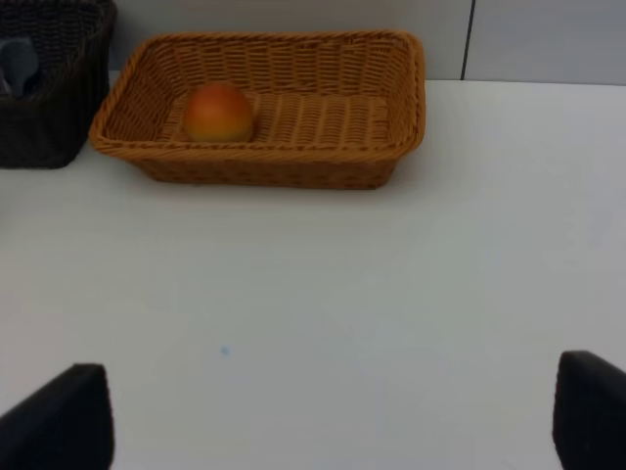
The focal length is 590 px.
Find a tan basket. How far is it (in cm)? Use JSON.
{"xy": [263, 166], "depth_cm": 53.6}
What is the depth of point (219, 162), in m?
0.531
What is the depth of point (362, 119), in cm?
62.8
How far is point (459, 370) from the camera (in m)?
0.429
